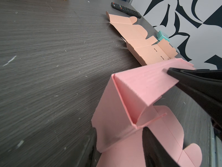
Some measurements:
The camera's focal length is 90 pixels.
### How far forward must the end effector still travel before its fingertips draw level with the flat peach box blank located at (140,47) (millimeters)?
311mm

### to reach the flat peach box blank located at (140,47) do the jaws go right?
Yes

